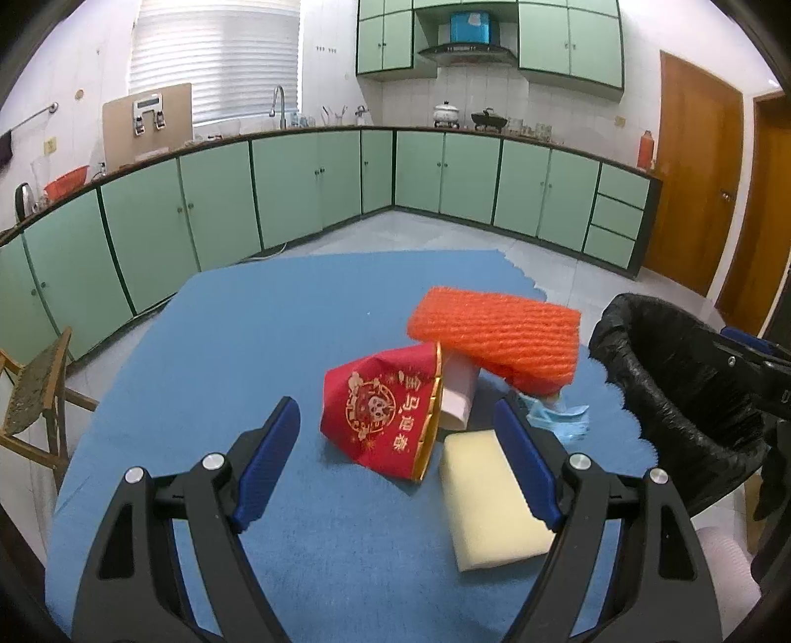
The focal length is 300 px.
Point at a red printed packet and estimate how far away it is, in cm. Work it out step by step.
Location: (385, 411)
Edge pixels: (322, 403), (439, 413)
Apparent size = sqrt((439 - 322)^2 + (413 - 403)^2) = 117 px
Physical size ≈ 7.7 cm
Depth = focal length * physical size / apparent size = 300 * 7.7 / 117 = 19.7 cm
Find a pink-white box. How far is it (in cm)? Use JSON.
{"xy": [457, 396], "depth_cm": 21.9}
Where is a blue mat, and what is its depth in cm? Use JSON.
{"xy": [257, 346], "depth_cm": 30.4}
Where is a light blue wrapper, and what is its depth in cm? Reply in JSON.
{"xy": [563, 416], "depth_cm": 15.9}
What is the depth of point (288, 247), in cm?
189.1
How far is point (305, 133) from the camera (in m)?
1.569
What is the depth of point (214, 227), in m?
1.365
